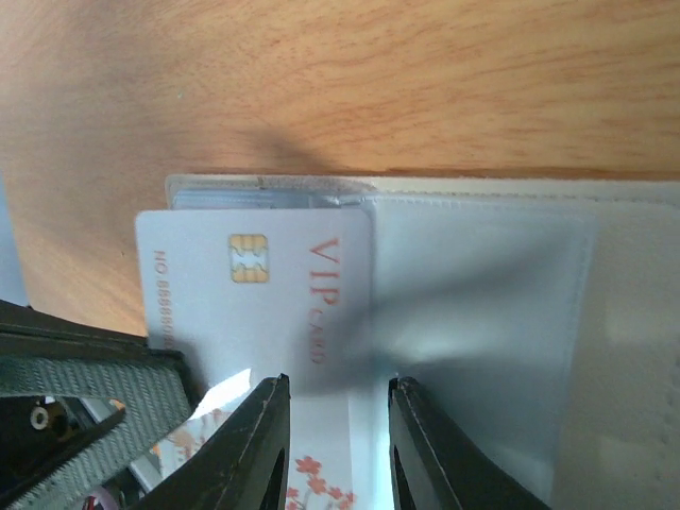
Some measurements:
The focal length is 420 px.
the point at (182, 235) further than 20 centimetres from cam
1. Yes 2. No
2

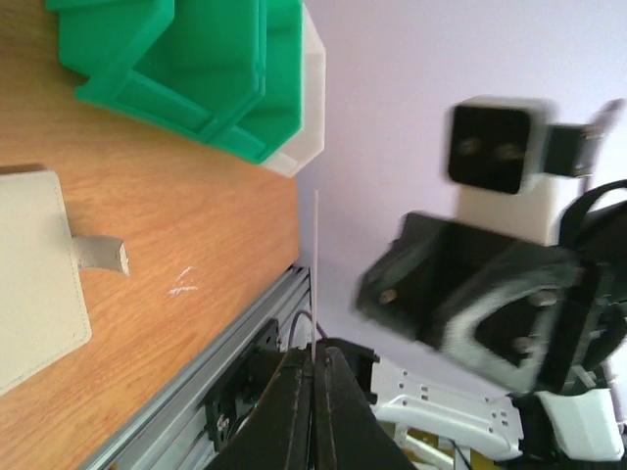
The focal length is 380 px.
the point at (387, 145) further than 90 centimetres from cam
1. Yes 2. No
2

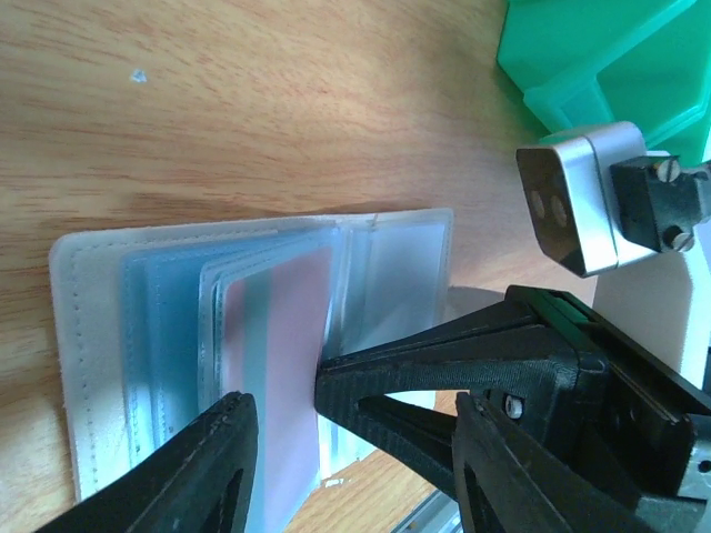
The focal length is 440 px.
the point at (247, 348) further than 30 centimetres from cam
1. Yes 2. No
2

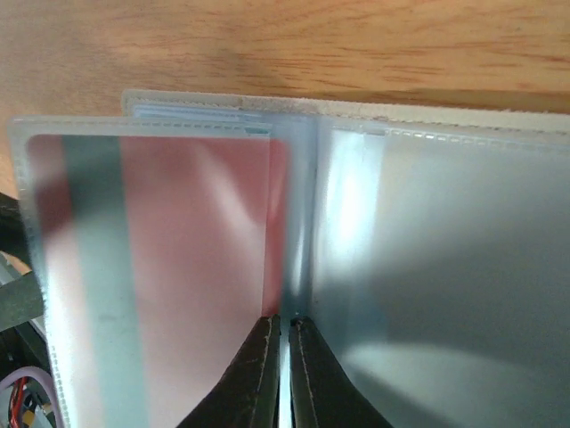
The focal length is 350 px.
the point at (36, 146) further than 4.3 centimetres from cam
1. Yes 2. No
1

